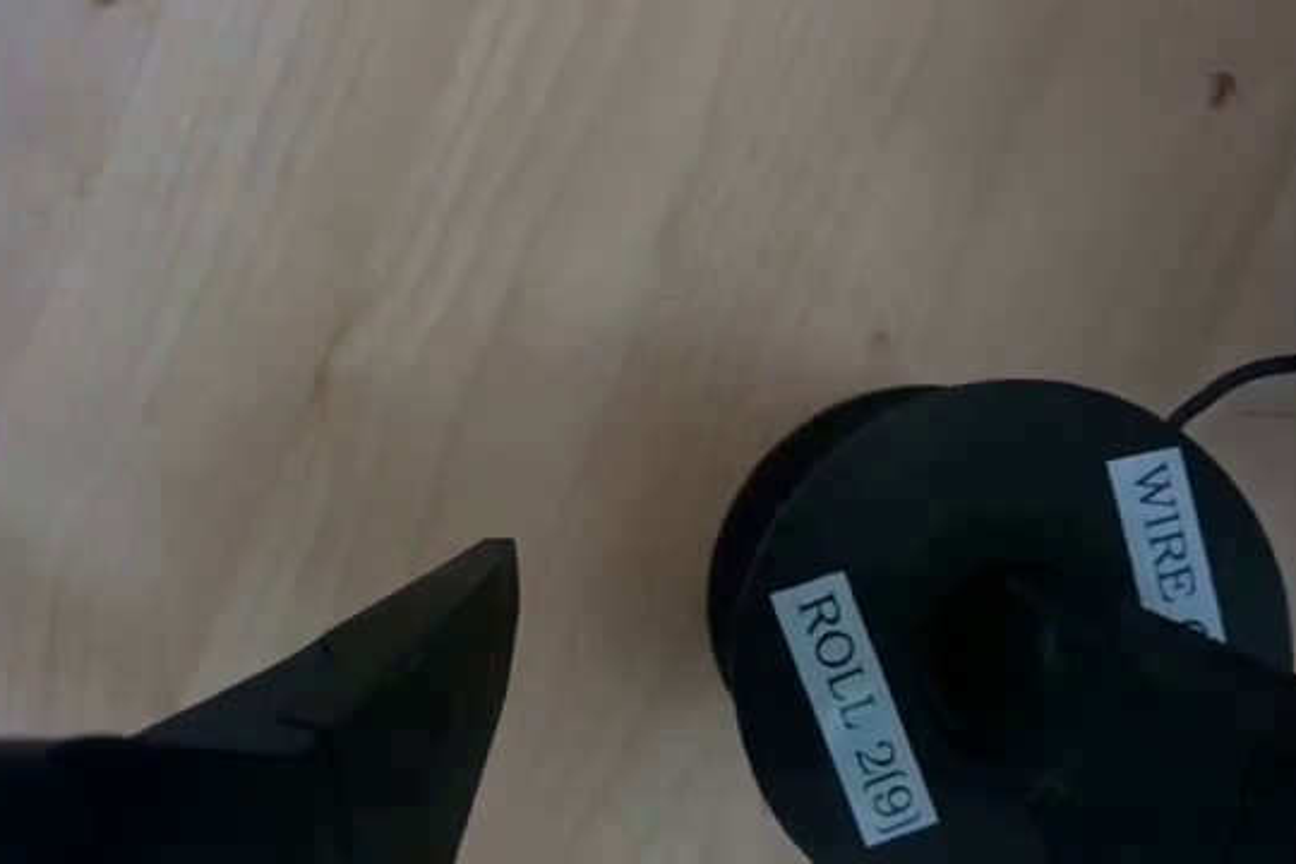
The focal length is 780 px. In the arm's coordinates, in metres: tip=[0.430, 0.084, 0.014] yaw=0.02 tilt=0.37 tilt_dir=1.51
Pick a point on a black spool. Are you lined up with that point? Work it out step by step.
Black spool: pixel (987, 637)
Spot straight below the gripper: (737, 573)
Gap right in the picture ≈ 0.028 m
Gap up in the picture ≈ -0.005 m
Picture right, in the arm's axes = (cos(yaw), sin(yaw)) = (cos(0.02), sin(0.02)) = (1.000, 0.020)
Picture up, in the arm's axes = (-sin(yaw), cos(yaw)) = (-0.020, 1.000)
Move = gap right × picture right + gap up × picture up = 0.028 × (1.000, 0.020) + (-0.005) × (-0.020, 1.000) = (0.028, -0.004) m
Target = tip + move = (0.430, 0.084) + (0.028, -0.004) = (0.458, 0.080) m
Distance to move = √(0.028² + (-0.004)²) = 0.028 m
Lined up (within 0.02 m)? 0.028 ≥ 0.02, so no
